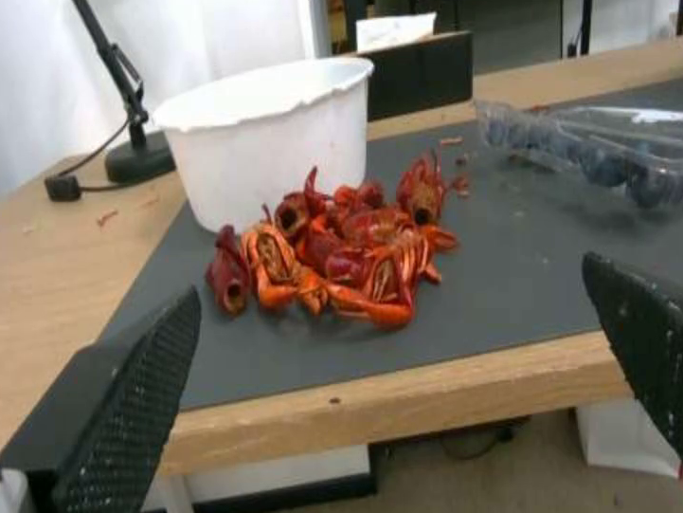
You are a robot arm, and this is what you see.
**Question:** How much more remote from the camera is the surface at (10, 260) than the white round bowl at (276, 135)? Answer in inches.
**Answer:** 5.0 inches.

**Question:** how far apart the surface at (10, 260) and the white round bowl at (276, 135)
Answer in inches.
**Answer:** 14.0 inches.

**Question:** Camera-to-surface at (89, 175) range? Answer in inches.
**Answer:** 29.2 inches.

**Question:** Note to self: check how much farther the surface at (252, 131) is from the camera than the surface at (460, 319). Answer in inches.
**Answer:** 4.0 inches.

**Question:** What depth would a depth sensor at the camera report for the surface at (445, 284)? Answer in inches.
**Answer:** 12.8 inches.

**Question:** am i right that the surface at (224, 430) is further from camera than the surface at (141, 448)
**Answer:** Yes.

